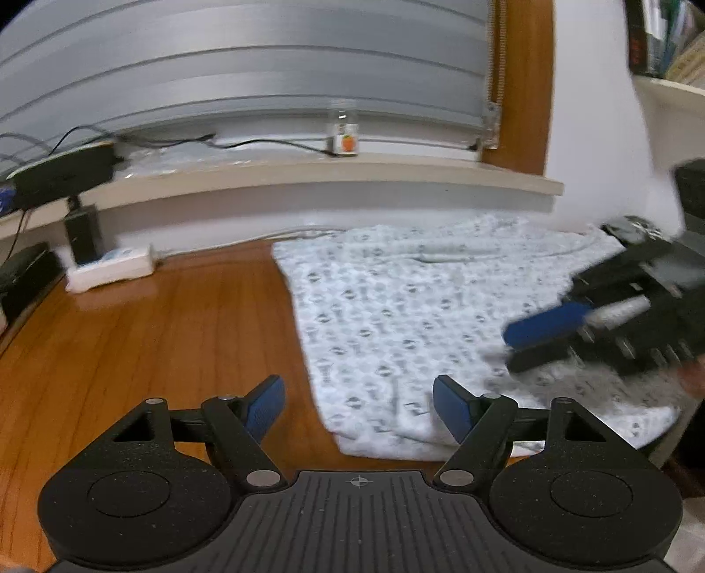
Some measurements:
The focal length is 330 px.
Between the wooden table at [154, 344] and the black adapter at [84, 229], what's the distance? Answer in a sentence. As the crow flies, the wooden table at [154, 344] to the black adapter at [84, 229] is 20.9 cm.
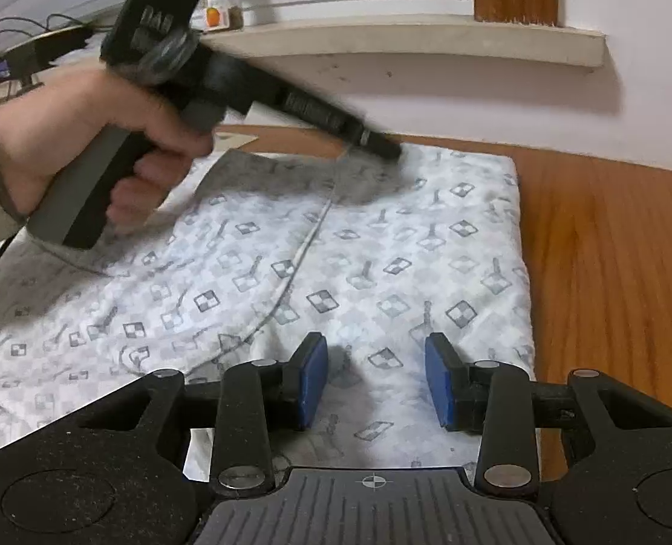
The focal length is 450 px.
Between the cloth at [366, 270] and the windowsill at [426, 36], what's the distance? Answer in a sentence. As the crow flies, the cloth at [366, 270] to the windowsill at [426, 36] is 27.2 cm.
